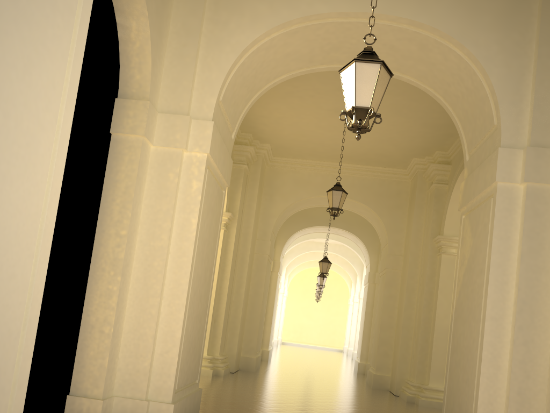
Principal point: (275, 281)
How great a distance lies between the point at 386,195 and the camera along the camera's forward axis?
1434cm

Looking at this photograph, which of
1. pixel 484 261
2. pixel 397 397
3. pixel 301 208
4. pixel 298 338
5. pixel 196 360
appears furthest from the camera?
pixel 298 338

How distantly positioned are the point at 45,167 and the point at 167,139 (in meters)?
3.48

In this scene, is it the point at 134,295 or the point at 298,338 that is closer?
the point at 134,295

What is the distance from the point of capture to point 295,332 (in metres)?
40.7

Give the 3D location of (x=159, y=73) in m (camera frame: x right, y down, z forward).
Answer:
(-1.46, -2.63, 5.96)

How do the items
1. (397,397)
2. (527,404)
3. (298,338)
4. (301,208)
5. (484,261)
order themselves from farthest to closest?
(298,338)
(301,208)
(397,397)
(484,261)
(527,404)

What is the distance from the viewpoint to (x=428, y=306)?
480 inches

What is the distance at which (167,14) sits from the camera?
599cm

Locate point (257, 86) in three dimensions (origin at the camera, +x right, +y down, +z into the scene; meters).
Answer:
(-0.27, -2.96, 7.15)

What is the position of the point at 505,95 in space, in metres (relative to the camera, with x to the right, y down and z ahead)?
(2.84, -2.28, 5.79)

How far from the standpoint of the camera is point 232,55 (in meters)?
6.11

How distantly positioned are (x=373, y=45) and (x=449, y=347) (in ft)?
14.6

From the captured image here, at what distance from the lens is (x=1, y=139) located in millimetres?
2263

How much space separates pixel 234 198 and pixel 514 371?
9.05 meters

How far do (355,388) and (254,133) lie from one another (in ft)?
25.0

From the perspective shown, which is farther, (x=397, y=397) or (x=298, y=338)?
(x=298, y=338)

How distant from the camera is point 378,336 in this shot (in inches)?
556

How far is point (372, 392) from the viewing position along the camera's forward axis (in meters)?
12.8

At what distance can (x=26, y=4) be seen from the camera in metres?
2.32

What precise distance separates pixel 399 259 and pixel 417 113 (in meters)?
4.72

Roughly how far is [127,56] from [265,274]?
30.2 feet

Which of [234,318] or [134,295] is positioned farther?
[234,318]
